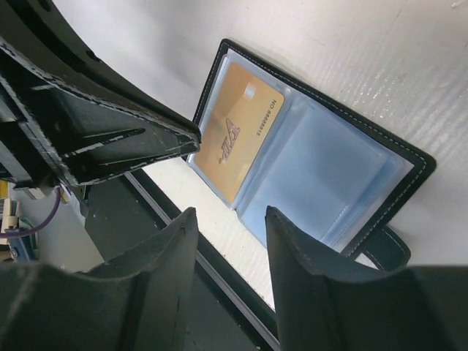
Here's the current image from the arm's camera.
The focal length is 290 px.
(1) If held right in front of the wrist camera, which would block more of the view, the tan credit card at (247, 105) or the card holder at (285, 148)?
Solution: the card holder
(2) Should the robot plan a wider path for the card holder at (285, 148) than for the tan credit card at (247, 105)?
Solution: yes
